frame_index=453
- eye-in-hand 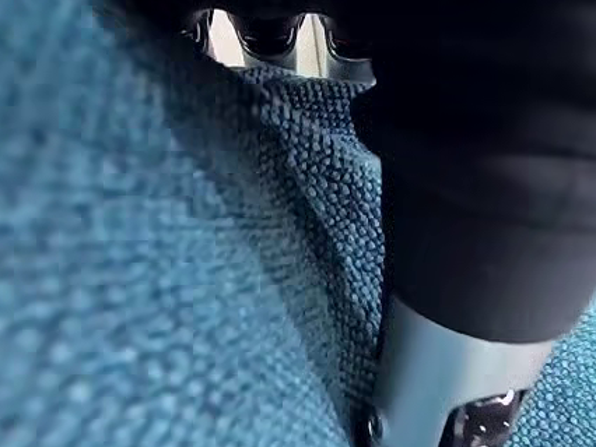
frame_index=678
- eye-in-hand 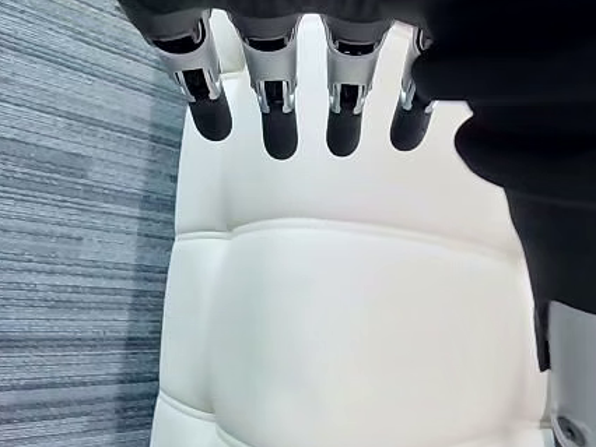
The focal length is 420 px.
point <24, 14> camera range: 56.1cm
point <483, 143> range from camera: 5.9cm
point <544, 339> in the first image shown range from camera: 6.3cm
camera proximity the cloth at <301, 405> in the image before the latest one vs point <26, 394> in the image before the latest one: point <26, 394> in the image before the latest one
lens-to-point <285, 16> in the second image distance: 9.5cm
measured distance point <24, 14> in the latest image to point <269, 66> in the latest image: 56.5cm
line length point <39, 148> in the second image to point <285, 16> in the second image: 55.5cm
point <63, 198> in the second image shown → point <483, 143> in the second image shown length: 59.5cm
